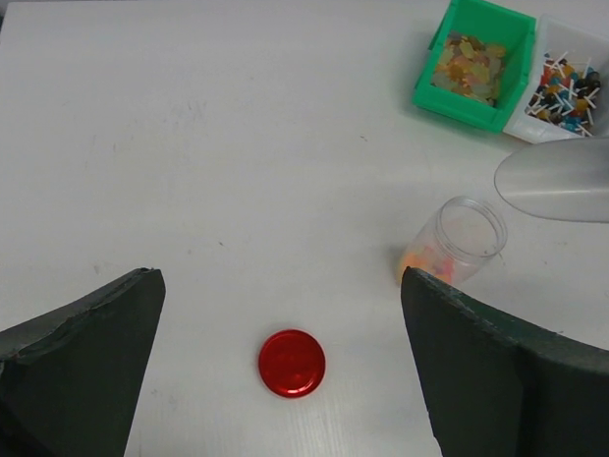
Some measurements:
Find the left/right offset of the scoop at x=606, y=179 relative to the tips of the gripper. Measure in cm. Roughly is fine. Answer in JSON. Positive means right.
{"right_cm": 21}

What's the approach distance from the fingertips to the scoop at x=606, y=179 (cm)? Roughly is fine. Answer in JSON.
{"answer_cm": 12}

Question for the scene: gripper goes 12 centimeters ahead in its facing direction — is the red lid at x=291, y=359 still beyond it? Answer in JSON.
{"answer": false}

